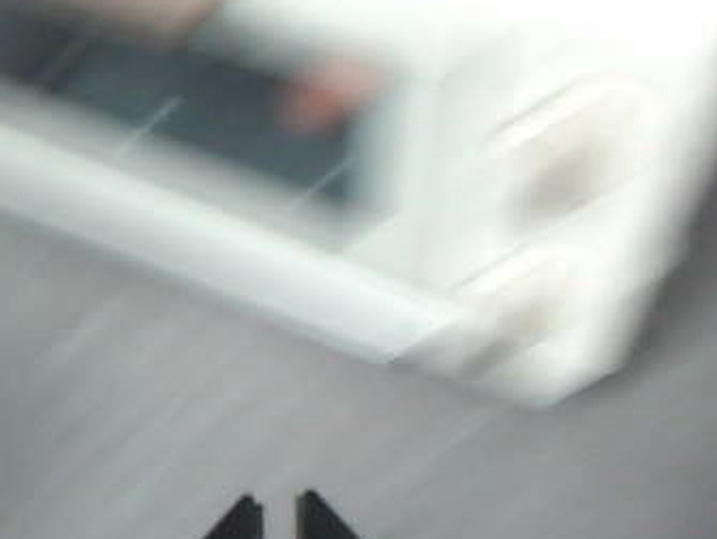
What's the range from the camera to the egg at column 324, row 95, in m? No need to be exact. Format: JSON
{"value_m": 0.32}
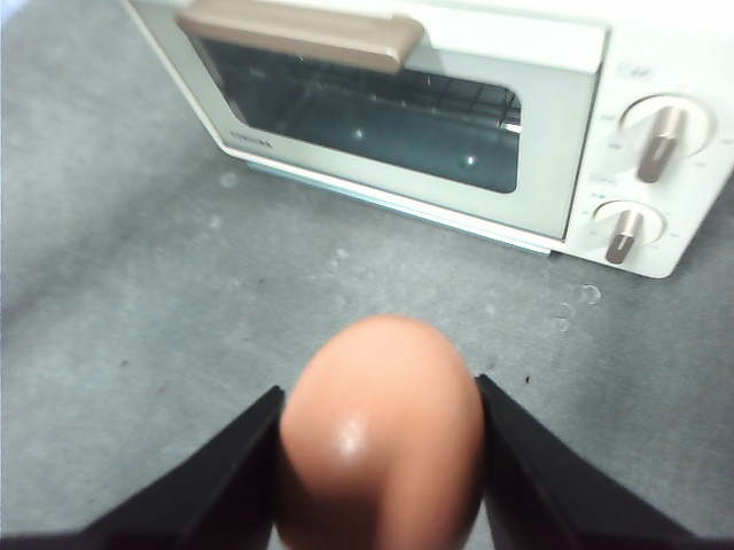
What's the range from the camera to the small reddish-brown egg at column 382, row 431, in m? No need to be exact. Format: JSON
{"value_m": 0.09}
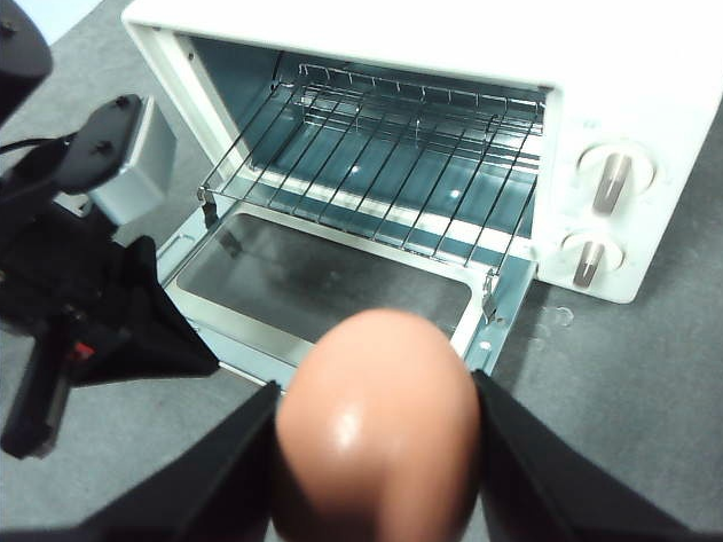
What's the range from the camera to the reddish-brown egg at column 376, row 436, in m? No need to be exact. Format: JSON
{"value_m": 0.09}
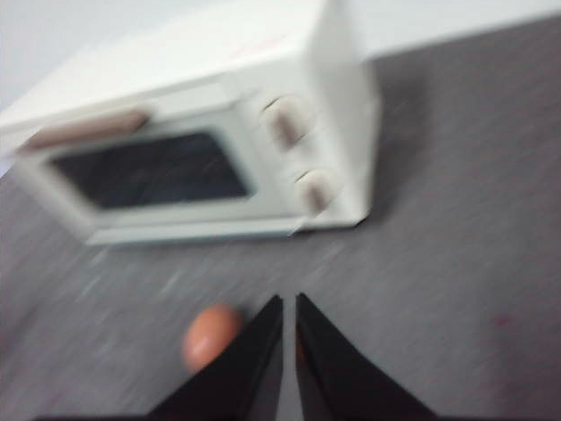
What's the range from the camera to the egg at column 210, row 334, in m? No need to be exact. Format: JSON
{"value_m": 0.34}
